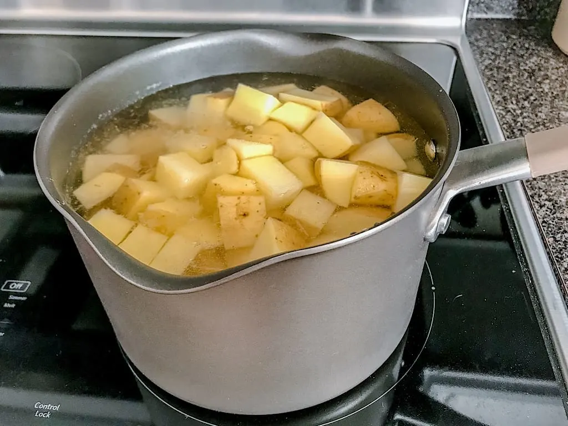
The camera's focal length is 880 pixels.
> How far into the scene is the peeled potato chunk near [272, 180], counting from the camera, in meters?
~0.462m
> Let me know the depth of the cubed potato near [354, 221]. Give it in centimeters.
~43.9cm
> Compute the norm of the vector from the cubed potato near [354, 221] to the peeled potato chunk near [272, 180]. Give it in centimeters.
~5.2cm
